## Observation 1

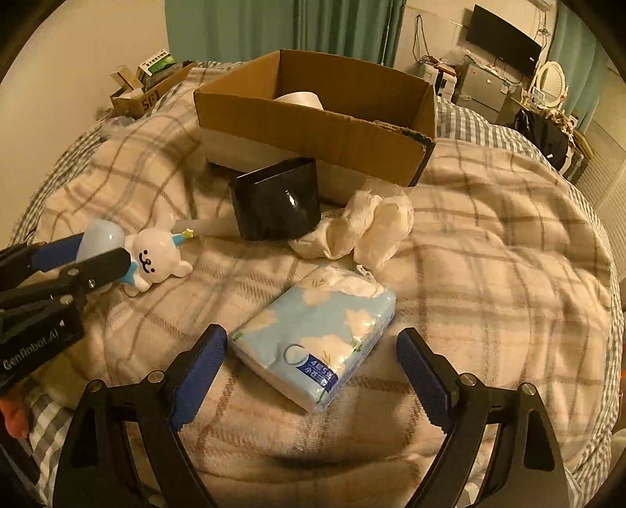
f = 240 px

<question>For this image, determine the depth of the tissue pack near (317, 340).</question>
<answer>around 9.6 cm</answer>
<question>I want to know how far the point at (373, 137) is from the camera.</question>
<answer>around 15.3 cm</answer>
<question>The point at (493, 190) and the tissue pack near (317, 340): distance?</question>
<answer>around 26.9 cm</answer>
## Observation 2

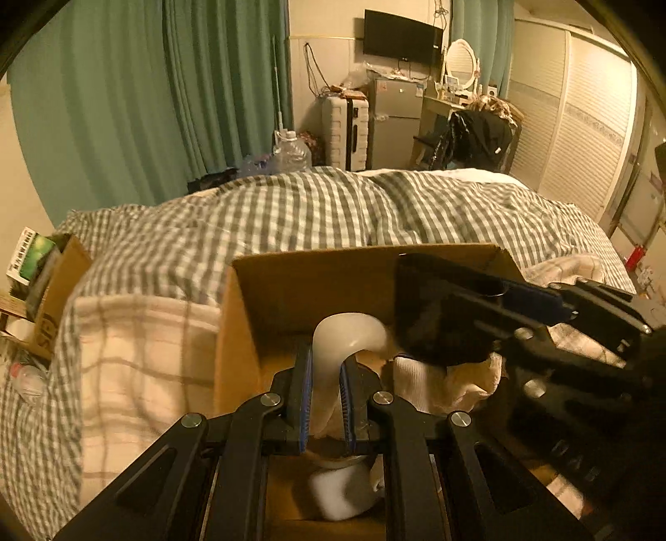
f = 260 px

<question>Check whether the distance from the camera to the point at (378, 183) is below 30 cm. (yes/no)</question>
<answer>no</answer>
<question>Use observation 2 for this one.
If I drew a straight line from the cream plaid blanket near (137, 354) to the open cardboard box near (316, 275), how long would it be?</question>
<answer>around 16.6 cm</answer>
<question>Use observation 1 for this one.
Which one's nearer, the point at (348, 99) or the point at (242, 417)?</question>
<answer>the point at (242, 417)</answer>
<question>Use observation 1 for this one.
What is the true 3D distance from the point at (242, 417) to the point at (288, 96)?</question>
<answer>around 27.1 cm</answer>
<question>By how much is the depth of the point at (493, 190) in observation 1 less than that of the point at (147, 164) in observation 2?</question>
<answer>83.9 cm</answer>
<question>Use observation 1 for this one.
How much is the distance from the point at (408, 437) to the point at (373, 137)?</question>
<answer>around 18.4 cm</answer>
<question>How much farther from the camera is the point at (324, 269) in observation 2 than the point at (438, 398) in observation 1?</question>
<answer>10.5 cm</answer>
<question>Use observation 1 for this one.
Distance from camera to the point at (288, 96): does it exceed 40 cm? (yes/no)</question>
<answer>no</answer>
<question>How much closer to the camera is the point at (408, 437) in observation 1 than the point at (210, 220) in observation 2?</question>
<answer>19.4 cm</answer>
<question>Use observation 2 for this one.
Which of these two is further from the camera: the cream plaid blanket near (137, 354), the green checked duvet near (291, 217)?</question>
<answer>the green checked duvet</answer>
